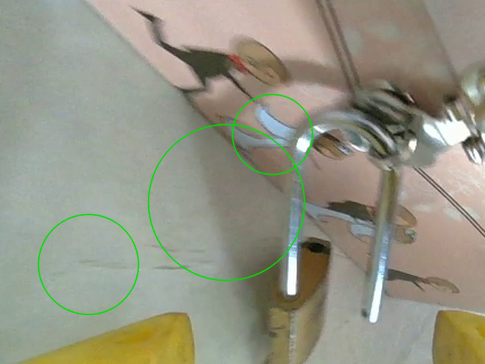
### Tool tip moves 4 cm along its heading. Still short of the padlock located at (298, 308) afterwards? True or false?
False

